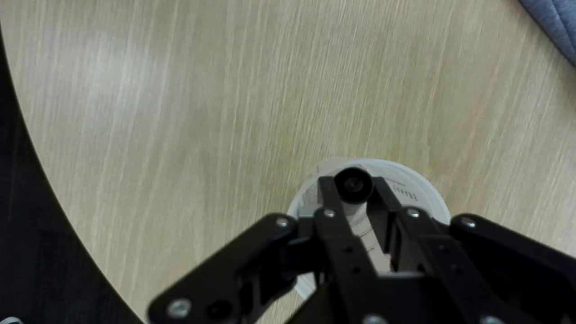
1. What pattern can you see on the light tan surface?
It has a streaky wood-grain pattern.
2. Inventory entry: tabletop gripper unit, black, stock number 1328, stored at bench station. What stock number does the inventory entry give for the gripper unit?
Stock number 1328
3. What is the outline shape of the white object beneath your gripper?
The white object has a round outline.
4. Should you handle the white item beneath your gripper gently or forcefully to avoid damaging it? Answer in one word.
Gently
5. Where along the depth axis is the spot at (353, 183), counting from the camera?
164 mm
